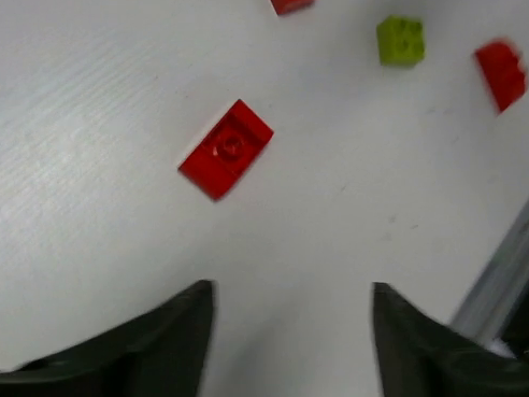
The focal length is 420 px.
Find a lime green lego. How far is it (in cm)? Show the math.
Pixel: (399, 33)
Endpoints: (377, 40), (423, 40)
Span in pixels = 423 - 377 = 46 px
Real span ~ 3.6 cm
Distance from the camera = focal length * real span / span in pixels = 420 * 3.6 / 46 = 32.9 cm
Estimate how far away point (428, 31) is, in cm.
36.5
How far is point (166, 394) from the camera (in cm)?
9.7
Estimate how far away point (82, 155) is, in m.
0.25
